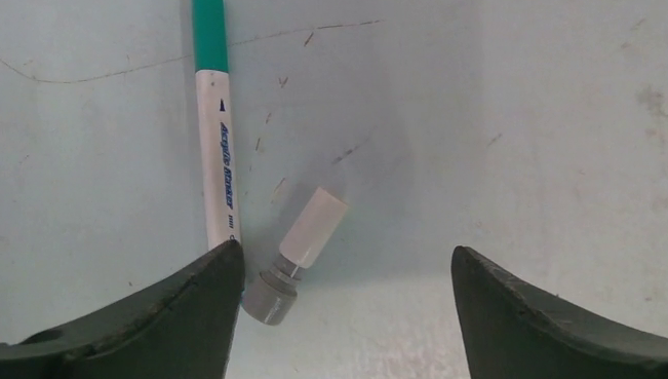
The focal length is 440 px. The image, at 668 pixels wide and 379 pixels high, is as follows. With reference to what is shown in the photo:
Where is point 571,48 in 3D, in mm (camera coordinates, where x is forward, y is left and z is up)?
(170, -93, 55)

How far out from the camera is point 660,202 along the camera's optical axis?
171mm

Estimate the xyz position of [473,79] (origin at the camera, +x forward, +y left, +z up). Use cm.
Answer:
(17.3, -5.5, 4.3)

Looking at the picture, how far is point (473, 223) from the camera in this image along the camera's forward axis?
0.18m

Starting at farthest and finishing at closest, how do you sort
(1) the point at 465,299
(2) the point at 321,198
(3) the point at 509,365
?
(2) the point at 321,198, (1) the point at 465,299, (3) the point at 509,365

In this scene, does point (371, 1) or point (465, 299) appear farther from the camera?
point (371, 1)

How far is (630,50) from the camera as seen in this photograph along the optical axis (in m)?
0.17

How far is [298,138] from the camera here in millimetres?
179

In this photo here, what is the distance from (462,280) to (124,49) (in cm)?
15.7

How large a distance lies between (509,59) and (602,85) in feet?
0.13

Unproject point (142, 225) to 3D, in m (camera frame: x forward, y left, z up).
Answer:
(0.185, 0.079, -0.015)

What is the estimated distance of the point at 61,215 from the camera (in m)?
0.19

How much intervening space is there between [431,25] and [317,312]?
124mm

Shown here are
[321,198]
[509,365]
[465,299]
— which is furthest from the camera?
[321,198]

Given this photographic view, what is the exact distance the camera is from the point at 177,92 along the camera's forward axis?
0.18 meters

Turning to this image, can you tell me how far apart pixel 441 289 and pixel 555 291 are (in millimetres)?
47

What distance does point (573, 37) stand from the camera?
0.17 metres

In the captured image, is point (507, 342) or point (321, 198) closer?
point (507, 342)

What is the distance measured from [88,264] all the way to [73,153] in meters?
0.05

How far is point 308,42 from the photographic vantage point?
17.6cm

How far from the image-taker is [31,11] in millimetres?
182

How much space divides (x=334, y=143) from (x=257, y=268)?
0.06 meters

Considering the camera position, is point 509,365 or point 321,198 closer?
point 509,365
